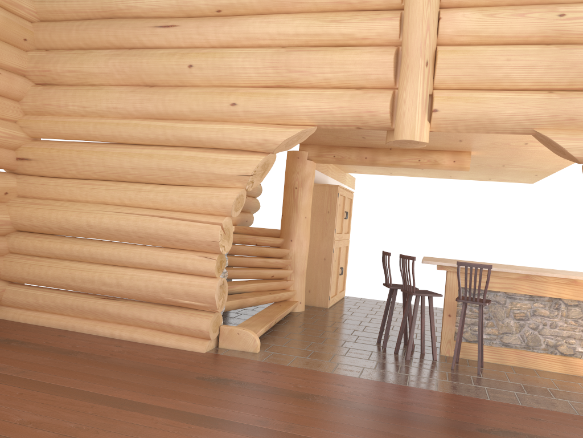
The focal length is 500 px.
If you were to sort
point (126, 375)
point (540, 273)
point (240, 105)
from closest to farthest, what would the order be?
1. point (126, 375)
2. point (240, 105)
3. point (540, 273)

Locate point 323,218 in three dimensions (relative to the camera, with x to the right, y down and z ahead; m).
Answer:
(0.62, -0.01, 9.89)

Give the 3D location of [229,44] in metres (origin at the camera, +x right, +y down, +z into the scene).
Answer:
(-0.75, -2.13, 6.15)

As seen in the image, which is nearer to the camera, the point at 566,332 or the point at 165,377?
the point at 165,377

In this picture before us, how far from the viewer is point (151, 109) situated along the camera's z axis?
20.6ft

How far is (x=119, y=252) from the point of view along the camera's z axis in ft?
20.8

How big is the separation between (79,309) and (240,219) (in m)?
3.86

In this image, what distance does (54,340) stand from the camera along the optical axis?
5938 mm

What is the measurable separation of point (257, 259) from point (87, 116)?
3621 mm

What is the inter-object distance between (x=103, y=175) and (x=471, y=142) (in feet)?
17.4

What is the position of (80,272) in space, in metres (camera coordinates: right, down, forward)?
(-2.71, 0.68, 6.49)

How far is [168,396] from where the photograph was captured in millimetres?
4492

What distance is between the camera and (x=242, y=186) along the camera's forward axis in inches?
240

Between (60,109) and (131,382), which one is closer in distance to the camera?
(131,382)

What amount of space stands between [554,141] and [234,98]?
3.49 m

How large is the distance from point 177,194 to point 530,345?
16.2ft

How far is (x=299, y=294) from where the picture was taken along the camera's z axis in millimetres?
9186

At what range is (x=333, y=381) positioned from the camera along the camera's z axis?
530 cm

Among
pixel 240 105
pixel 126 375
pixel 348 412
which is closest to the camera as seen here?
pixel 348 412

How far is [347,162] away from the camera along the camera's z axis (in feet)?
29.6

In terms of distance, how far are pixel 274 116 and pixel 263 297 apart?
124 inches

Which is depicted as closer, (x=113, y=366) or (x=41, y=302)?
(x=113, y=366)

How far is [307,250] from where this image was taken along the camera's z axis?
931 centimetres
